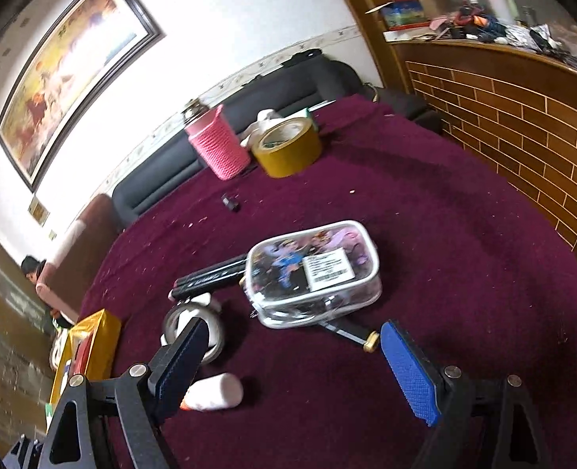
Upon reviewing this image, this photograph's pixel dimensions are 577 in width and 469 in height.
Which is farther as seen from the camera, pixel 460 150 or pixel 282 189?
pixel 282 189

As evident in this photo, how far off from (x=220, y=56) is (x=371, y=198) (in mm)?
1603

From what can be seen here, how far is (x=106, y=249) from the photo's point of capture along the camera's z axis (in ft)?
4.678

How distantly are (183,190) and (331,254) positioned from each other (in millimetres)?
556

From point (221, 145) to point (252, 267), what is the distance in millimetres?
338

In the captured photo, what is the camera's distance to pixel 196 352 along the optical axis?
0.090 metres

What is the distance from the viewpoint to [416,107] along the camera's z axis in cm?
85.4

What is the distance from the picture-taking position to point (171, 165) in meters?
1.387

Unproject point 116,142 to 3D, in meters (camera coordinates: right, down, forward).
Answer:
(-1.308, -0.731, 1.426)

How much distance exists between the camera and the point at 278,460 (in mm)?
112

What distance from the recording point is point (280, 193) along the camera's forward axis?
349 mm

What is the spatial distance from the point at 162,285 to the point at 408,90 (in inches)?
55.97

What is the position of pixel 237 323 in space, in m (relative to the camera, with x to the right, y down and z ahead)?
(-0.050, 0.085, 0.219)

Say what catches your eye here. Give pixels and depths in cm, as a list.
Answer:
- pouch (314, 273): 16.9 cm
- bottle (215, 394): 14.5 cm

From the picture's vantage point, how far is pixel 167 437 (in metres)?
0.152

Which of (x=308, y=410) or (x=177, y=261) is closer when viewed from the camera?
(x=308, y=410)

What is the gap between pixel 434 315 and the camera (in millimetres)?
139

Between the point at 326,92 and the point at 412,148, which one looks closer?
the point at 412,148
